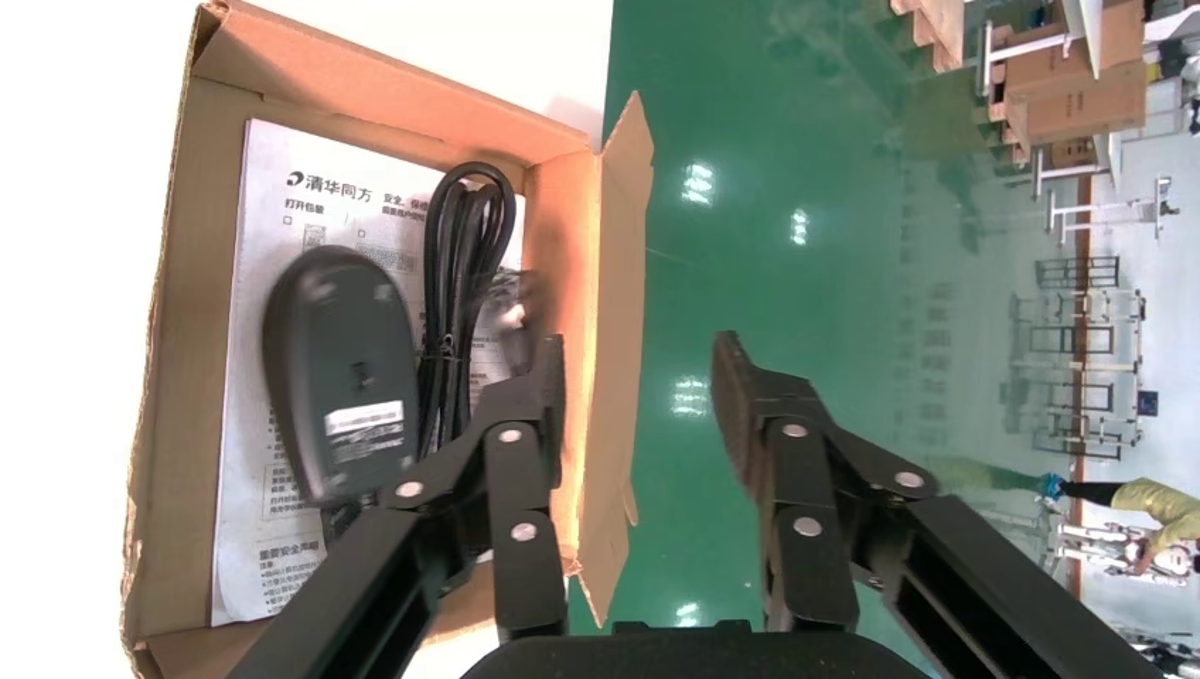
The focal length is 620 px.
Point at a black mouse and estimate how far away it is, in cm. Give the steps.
Location: (340, 367)
Edges: (317, 248), (366, 494)
Span in the image = sqrt((366 - 317)^2 + (494 - 248)^2) = 251 px
Real span: about 11.0 cm
Depth = focal length * real span / span in the image = 620 * 11.0 / 251 = 27.2 cm
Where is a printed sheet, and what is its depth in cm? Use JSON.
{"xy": [282, 186], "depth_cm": 26.6}
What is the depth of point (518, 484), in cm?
10.1
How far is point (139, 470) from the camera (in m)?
0.226
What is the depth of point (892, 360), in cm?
262.2
